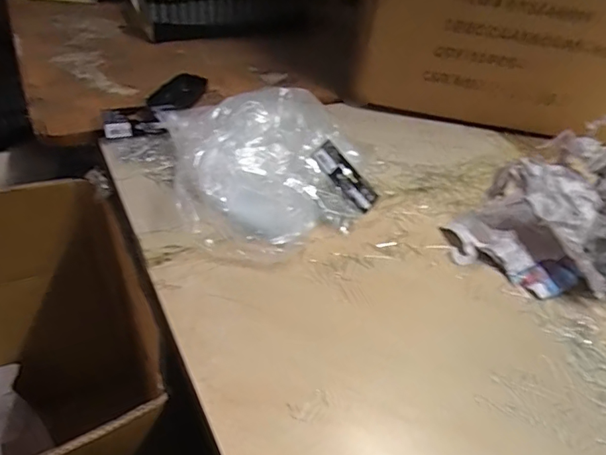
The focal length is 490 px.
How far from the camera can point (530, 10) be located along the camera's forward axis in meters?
0.659

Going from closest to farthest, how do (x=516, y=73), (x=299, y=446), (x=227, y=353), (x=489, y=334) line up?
(x=299, y=446), (x=227, y=353), (x=489, y=334), (x=516, y=73)

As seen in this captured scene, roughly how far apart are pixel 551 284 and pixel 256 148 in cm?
36.9

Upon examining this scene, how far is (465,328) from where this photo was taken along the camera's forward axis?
486 millimetres

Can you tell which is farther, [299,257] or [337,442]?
[299,257]

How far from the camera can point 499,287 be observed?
0.535 meters

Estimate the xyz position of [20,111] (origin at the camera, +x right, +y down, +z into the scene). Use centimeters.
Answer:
(-64.4, -26.3, 109.2)

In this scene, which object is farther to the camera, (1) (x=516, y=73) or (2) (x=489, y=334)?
(1) (x=516, y=73)

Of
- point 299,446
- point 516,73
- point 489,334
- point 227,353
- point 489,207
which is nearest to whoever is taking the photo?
point 299,446

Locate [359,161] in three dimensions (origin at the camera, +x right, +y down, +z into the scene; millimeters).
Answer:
(77, -90, 669)

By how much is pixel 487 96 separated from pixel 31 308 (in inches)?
30.44

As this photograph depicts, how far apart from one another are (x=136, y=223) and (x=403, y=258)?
0.998 feet

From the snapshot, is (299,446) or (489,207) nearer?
(299,446)

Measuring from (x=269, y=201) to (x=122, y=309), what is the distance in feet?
1.402

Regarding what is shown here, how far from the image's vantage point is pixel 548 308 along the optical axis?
1.702 feet

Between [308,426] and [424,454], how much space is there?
0.093 metres

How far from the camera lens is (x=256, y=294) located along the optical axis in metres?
0.485

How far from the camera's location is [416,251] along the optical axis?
1.850ft

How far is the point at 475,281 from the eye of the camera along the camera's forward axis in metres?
0.537

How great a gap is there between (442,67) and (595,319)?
409 millimetres

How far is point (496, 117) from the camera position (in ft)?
2.611

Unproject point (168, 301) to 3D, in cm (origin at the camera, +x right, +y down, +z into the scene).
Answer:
(-13.1, 7.2, 47.0)

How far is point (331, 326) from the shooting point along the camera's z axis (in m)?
0.468
